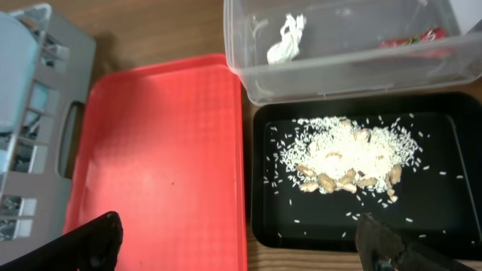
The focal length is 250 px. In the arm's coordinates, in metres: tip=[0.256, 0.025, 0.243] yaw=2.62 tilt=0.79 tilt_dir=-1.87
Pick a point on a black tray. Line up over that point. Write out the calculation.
Black tray: at (439, 202)
Where the gripper would land: (279, 222)
Gap right in the picture ≈ 0.193 m
Gap up in the picture ≈ 0.023 m
Picture right, in the arm's axes = (cos(yaw), sin(yaw)) = (cos(2.62), sin(2.62)) = (-0.867, 0.498)
Picture up, in the arm's axes = (-sin(yaw), cos(yaw)) = (-0.498, -0.867)
Move = gap right · picture right + gap up · picture up = 0.193 · (-0.867, 0.498) + 0.023 · (-0.498, -0.867) = (-0.179, 0.076) m
Goal = tip + move = (0.256, 0.025) + (-0.179, 0.076) = (0.077, 0.101) m
Distance to move = √((-0.179)² + 0.076²) = 0.194 m
Lined up before the move (within 0.02 m)? 0.194 ≥ 0.02, so no
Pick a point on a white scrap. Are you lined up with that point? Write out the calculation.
White scrap: at (283, 51)
Where the gripper would land: (279, 222)
Gap right in the picture ≈ 0.020 m
Gap up in the picture ≈ 0.247 m
Picture right, in the arm's axes = (cos(yaw), sin(yaw)) = (cos(2.62), sin(2.62)) = (-0.867, 0.498)
Picture up, in the arm's axes = (-sin(yaw), cos(yaw)) = (-0.498, -0.867)
Move = gap right · picture right + gap up · picture up = 0.020 · (-0.867, 0.498) + 0.247 · (-0.498, -0.867) = (-0.140, -0.204) m
Goal = tip + move = (0.256, 0.025) + (-0.140, -0.204) = (0.116, -0.179) m
Distance to move = √((-0.140)² + (-0.204)²) = 0.247 m
Lined up (within 0.02 m)? 0.247 ≥ 0.02, so no
